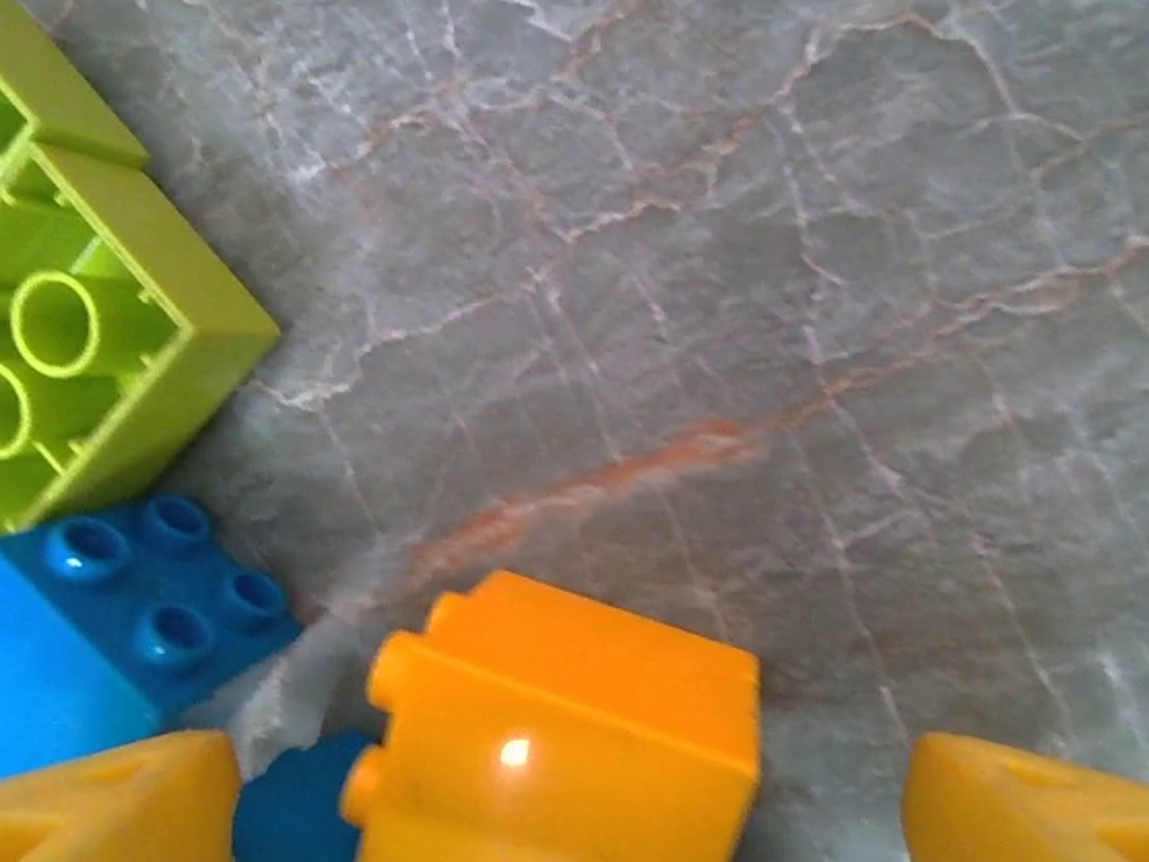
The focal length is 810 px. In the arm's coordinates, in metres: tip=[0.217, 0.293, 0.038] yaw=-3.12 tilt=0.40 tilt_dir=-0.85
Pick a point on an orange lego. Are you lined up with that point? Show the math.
Orange lego: pixel (551, 801)
Spot straight below the gripper: (574, 773)
Offset right in the picture ~ -0.001 m
Offset up in the picture ~ -0.001 m
Picture right, in the arm's axes = (cos(yaw), sin(yaw)) = (cos(-3.12), sin(-3.12)) = (-1.000, -0.022)
Picture up, in the arm's axes = (-sin(yaw), cos(yaw)) = (0.022, -1.000)
Move = offset right * picture right + offset up * picture up = -0.001 * (-1.000, -0.022) + (-0.001) * (0.022, -1.000) = (0.001, 0.001) m
New position = tip + move = (0.217, 0.293) + (0.001, 0.001) = (0.218, 0.294) m
Length of the move = sqrt(0.001**2 + 0.001**2) = 0.001 m
Lined up (within 0.02 m)? 0.001 < 0.02, so yes
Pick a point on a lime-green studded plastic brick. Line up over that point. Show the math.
Lime-green studded plastic brick: pixel (79, 330)
Spot straight below the gripper: (574, 773)
Offset right in the picture ~ -0.069 m
Offset up in the picture ~ 0.050 m
Picture right, in the arm's axes = (cos(yaw), sin(yaw)) = (cos(-3.12), sin(-3.12)) = (-1.000, -0.022)
Picture up, in the arm's axes = (-sin(yaw), cos(yaw)) = (0.022, -1.000)
Move = offset right * picture right + offset up * picture up = -0.069 * (-1.000, -0.022) + 0.050 * (0.022, -1.000) = (0.070, -0.048) m
New position = tip + move = (0.217, 0.293) + (0.070, -0.048) = (0.287, 0.245) m
Length of the move = sqrt(0.070**2 + (-0.048)**2) = 0.085 m
Already lined up (within 0.02 m)? 0.085 >= 0.02, so no
